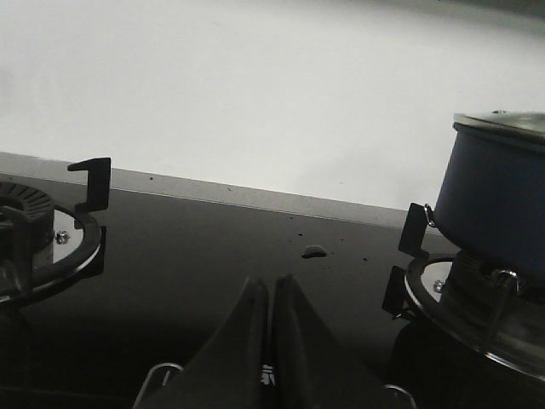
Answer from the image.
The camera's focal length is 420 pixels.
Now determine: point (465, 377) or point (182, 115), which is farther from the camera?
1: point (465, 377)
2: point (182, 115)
2
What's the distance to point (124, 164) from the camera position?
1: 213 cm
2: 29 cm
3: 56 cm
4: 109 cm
3
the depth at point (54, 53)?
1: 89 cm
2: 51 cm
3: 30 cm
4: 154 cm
2
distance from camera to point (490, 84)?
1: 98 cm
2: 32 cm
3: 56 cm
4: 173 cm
3
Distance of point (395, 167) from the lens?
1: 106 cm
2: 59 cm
2
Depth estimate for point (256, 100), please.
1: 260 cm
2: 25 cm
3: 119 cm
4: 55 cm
4
